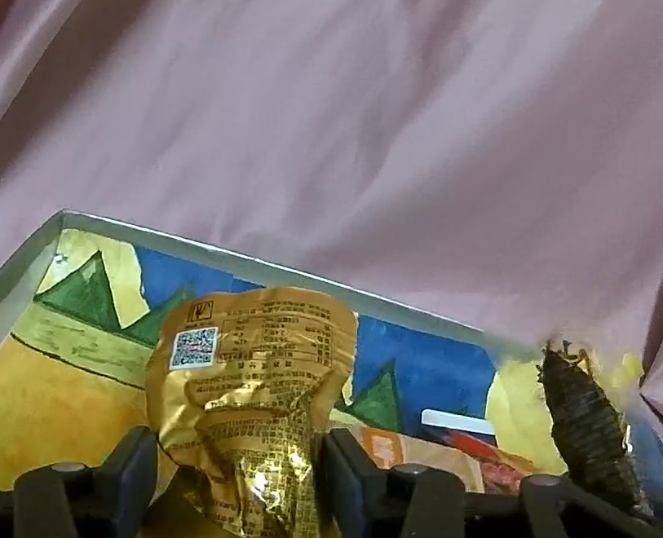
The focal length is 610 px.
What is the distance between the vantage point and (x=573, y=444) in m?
0.189

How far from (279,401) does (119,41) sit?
0.943 feet

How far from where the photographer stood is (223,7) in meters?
0.354

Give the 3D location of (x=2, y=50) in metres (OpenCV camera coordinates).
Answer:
(-0.153, -0.107, 0.247)

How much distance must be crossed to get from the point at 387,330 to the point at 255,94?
6.59 inches

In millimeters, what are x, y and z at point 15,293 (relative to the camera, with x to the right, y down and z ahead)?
(-144, 10, 252)

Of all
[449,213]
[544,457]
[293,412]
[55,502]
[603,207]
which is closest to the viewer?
[55,502]

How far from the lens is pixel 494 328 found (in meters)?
0.510

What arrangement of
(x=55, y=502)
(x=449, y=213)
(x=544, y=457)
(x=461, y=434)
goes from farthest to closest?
(x=449, y=213) → (x=544, y=457) → (x=461, y=434) → (x=55, y=502)

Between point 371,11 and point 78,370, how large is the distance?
27.2 centimetres

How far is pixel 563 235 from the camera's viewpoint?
1.544ft

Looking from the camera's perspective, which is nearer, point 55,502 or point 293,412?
point 55,502

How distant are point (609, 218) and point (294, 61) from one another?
0.287 meters

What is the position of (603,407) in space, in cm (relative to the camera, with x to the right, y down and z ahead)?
(9.4, 4.5, 19.0)

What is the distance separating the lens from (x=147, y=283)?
0.311 meters

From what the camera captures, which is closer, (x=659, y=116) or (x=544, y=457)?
(x=544, y=457)

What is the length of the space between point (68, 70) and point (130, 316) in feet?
0.527

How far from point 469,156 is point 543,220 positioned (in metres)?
0.101

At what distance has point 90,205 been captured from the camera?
0.364 m

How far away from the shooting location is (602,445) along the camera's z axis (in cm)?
18.3

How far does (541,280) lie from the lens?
49.9 cm

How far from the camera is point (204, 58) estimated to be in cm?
36.1

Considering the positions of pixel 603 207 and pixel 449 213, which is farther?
pixel 603 207
